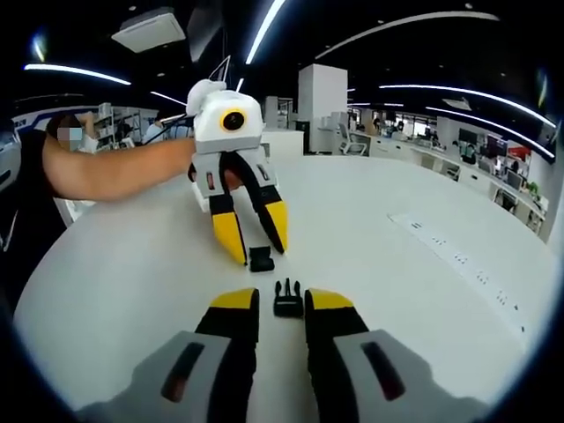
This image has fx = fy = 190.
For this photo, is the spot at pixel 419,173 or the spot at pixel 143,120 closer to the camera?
The spot at pixel 419,173
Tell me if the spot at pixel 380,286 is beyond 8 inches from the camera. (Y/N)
N
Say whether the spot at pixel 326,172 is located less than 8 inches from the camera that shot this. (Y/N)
N
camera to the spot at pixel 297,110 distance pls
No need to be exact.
About 194 inches
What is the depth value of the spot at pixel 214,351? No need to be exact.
About 2 inches
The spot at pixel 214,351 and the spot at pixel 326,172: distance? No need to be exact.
About 17 inches
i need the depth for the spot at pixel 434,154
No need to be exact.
About 66 inches
